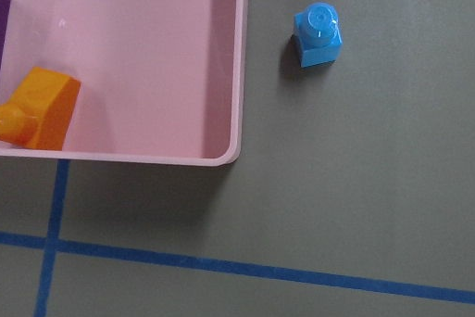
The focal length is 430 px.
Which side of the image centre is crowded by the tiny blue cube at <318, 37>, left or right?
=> Right
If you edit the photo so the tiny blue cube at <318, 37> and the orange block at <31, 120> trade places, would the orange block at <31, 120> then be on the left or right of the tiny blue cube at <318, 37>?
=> Right
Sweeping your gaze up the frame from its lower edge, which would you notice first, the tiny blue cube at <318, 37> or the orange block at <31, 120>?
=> The orange block
